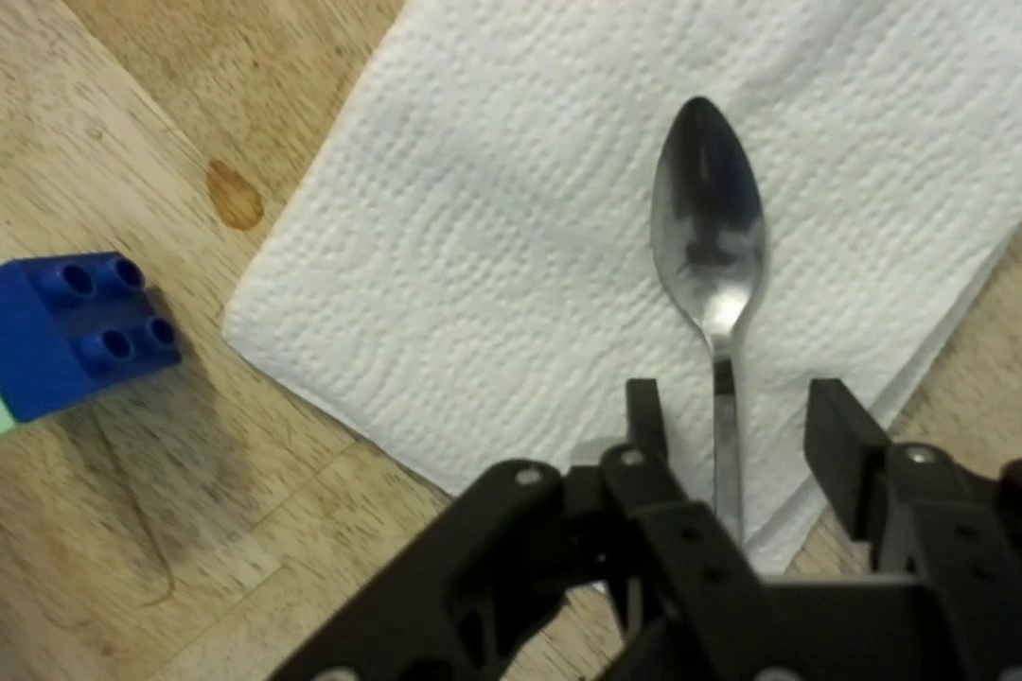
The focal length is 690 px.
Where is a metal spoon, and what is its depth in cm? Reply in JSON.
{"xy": [709, 227], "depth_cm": 15.8}
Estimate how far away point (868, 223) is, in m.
0.162
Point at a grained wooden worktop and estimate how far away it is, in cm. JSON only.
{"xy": [285, 548], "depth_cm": 19.3}
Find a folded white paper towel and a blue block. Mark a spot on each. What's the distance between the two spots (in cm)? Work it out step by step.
Folded white paper towel: at (454, 237), depth: about 17.1 cm
Blue block: at (85, 332), depth: about 15.7 cm
Offset across the image: about 8.3 cm
Depth offset = 17.1 - 15.7 = 1.4 cm
Straight-line distance = sqrt(offset across the image^2 + depth offset^2) = sqrt(8.3^2 + 1.4^2) = 8.4 cm
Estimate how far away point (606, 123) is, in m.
0.163
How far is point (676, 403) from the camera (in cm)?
17.7
